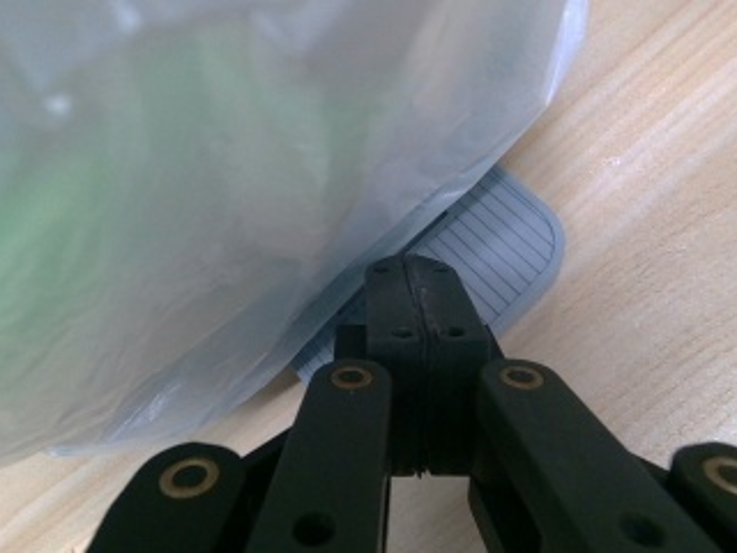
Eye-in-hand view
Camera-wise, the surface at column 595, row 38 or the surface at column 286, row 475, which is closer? the surface at column 286, row 475
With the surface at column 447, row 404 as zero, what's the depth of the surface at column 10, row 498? 7.8 cm
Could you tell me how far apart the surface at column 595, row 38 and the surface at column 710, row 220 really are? 6.3 cm
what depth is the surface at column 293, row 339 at 11.8 cm
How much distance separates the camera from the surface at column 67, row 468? 15.0 cm
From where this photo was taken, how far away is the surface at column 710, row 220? 11.2 cm
